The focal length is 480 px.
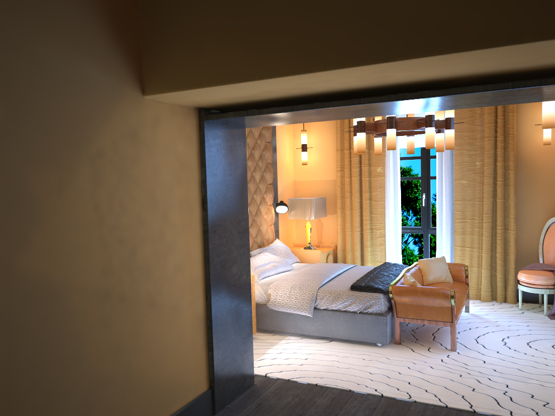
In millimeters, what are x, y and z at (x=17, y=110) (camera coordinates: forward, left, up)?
(2127, 1150, 478)

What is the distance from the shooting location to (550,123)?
324 cm

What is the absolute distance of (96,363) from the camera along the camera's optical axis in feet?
8.33

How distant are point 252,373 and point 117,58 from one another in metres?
2.63

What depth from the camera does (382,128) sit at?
4858 millimetres

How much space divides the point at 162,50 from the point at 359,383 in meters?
2.92

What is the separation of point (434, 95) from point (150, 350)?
2220 millimetres

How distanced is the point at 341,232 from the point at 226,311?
3.90 meters

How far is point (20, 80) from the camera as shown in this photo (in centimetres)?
214

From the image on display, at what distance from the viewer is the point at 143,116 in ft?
9.35

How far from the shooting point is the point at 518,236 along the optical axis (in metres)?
6.34

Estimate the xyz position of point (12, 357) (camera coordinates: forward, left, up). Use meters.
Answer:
(2.11, 1.17, -0.61)

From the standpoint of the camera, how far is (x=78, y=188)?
2.42 meters

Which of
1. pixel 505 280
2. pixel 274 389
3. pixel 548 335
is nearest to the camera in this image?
pixel 274 389

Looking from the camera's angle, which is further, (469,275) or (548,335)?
(469,275)

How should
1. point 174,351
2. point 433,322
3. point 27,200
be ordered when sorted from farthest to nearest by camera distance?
1. point 433,322
2. point 174,351
3. point 27,200

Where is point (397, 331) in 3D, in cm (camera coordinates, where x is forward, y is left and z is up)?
(482, -120, -113)

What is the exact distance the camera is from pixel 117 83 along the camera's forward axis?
2662 millimetres

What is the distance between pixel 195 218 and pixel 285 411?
1555 mm

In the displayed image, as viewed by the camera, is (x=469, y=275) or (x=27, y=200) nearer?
(x=27, y=200)

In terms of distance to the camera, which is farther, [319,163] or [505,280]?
[319,163]

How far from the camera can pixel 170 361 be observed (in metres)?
3.08

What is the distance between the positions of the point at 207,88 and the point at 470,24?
1.37m
